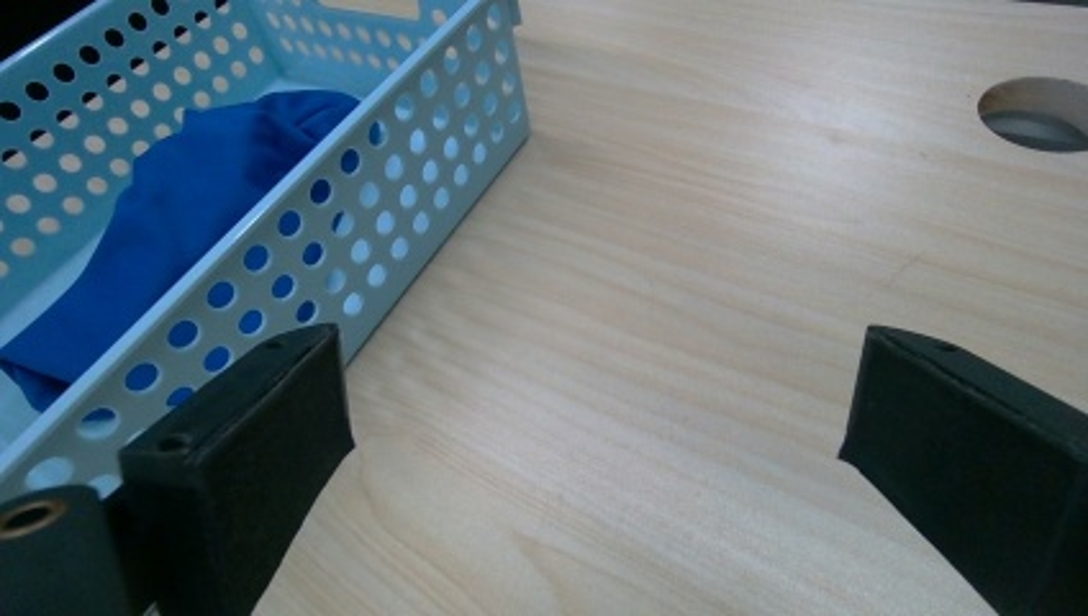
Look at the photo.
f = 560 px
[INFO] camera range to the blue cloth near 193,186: 0.227 m
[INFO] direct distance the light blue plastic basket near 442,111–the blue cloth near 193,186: 0.107 m
